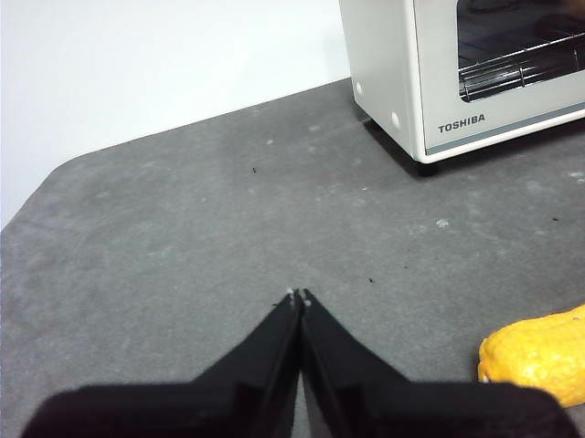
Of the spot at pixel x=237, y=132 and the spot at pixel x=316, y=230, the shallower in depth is the spot at pixel x=316, y=230.
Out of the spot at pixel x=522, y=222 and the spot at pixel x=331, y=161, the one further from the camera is the spot at pixel x=331, y=161.
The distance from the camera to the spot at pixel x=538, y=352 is 7.3 inches.
